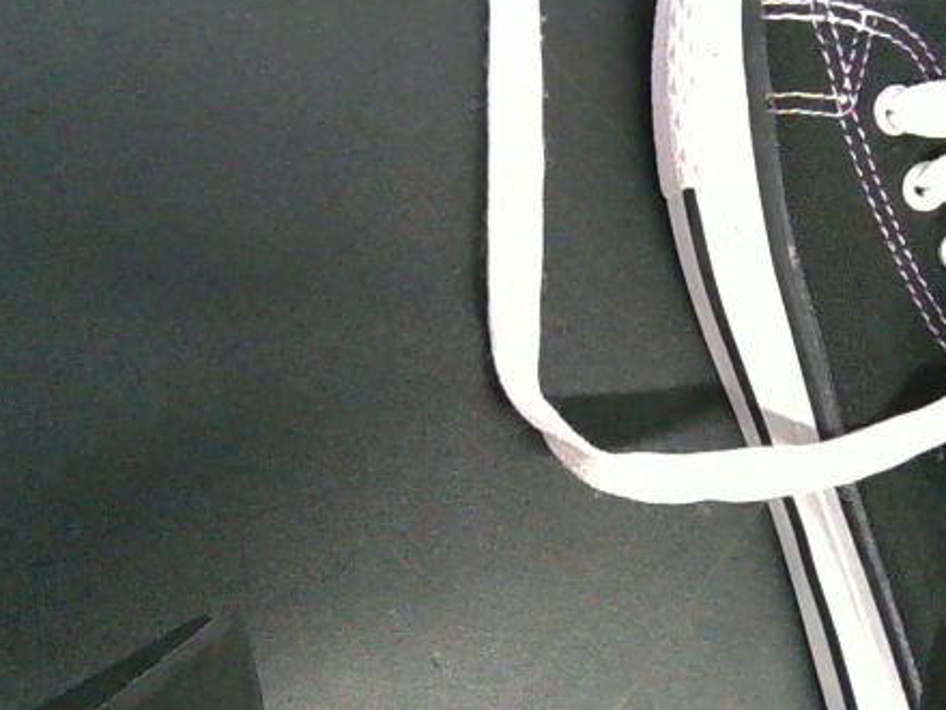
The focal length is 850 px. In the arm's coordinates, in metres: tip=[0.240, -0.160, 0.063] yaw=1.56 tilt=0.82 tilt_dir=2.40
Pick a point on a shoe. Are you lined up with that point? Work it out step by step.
Shoe: pixel (863, 239)
Where the gripper would land if lowered straight down: (391, 606)
Error right in the image: about 0.082 m
Error up in the image: about 0.070 m
Image right, in the arm's axes = (cos(yaw), sin(yaw)) = (cos(1.56), sin(1.56)) = (0.011, 1.000)
Image up, in the arm's axes = (-sin(yaw), cos(yaw)) = (-1.000, 0.011)
Move = error right * image right + error up * image up = 0.082 * (0.011, 1.000) + 0.070 * (-1.000, 0.011) = (-0.069, 0.083) m
Target = tip + move = (0.240, -0.160) + (-0.069, 0.083) = (0.171, -0.077) m
Length of the move = sqrt((-0.069)^2 + 0.083^2) = 0.108 m
Lined up (within 0.02 m)? 0.108 >= 0.02, so no
